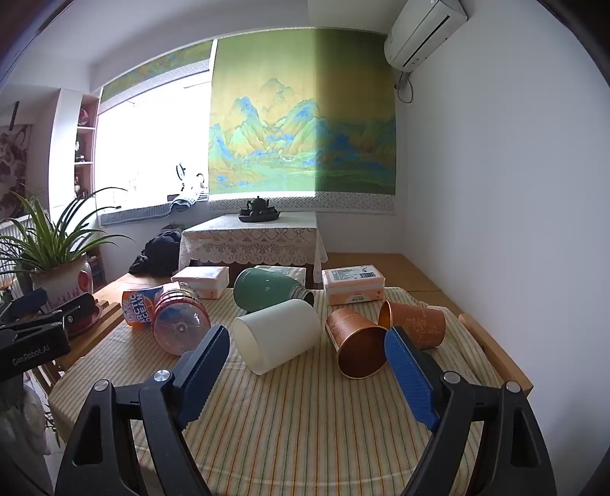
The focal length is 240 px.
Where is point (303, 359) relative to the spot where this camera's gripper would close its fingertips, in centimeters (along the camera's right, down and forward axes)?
(-0.5, 8.9, 16.9)

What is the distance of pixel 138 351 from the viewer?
27.5 centimetres

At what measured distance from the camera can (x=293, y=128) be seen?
5.022 feet

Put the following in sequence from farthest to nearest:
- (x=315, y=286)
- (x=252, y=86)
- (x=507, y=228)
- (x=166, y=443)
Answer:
1. (x=252, y=86)
2. (x=315, y=286)
3. (x=507, y=228)
4. (x=166, y=443)

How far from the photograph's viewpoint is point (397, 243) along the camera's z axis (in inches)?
70.94

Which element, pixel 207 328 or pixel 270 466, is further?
pixel 207 328

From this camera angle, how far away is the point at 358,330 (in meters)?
0.25

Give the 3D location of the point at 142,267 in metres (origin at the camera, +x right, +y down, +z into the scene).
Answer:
(-1.156, 0.020, 1.363)

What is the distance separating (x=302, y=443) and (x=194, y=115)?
2.86 meters

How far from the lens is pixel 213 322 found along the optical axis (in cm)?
37.1

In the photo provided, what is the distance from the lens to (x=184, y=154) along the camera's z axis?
7.088 ft

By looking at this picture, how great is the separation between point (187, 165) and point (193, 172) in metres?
0.12

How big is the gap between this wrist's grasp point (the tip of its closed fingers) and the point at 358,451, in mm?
149

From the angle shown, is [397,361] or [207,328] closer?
[397,361]

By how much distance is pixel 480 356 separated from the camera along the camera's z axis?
271mm

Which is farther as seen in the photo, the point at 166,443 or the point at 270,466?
the point at 270,466

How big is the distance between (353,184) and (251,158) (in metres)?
0.80

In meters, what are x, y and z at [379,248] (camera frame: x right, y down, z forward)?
(0.584, -0.129, 1.821)

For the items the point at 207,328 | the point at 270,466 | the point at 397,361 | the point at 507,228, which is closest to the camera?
the point at 397,361

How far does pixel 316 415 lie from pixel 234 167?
5.834 ft

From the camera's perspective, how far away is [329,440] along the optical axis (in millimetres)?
179

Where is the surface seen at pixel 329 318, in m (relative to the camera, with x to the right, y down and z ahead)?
(0.032, 0.074, 0.318)

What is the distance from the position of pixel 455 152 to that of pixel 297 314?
3.958 ft

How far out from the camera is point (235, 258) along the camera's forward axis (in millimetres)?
1146

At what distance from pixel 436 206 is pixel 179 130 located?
8.638 ft

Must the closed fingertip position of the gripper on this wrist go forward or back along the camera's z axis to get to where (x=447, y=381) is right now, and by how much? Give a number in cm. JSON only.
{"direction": "back", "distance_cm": 6.7}

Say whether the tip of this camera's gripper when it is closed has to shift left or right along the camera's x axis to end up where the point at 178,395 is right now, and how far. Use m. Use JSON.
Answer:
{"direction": "left", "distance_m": 0.041}
